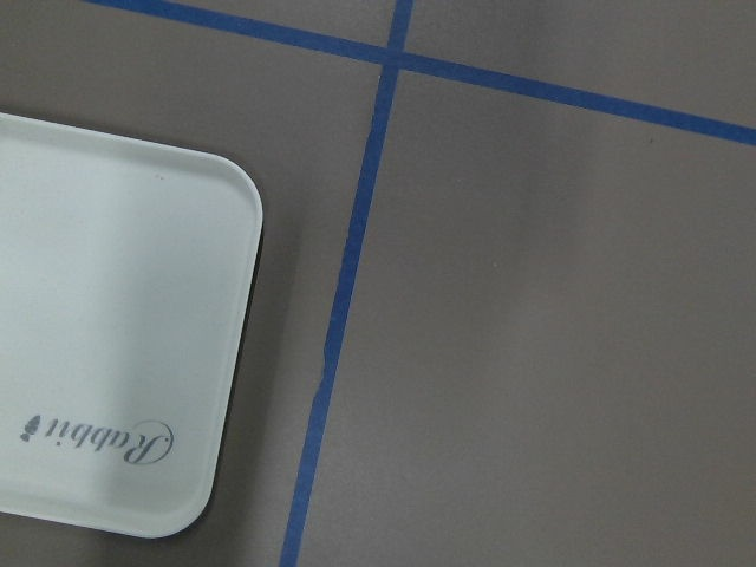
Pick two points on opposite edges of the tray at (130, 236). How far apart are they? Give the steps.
Actual span ≈ 22.6 cm
Opposite edges: (67, 522), (136, 140)
Span in the image = sqrt((136 - 67)^2 + (522 - 140)^2) = 388 px
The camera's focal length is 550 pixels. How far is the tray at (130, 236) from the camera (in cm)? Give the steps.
Distance from the camera = focal length * actual span / span in the image = 550 * 22.6 / 388 = 32.0 cm
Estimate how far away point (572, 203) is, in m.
0.329
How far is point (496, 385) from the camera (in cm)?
33.0
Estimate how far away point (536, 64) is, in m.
0.326
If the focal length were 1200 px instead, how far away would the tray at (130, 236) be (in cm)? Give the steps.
Distance from the camera = focal length * actual span / span in the image = 1200 * 22.6 / 388 = 69.9 cm
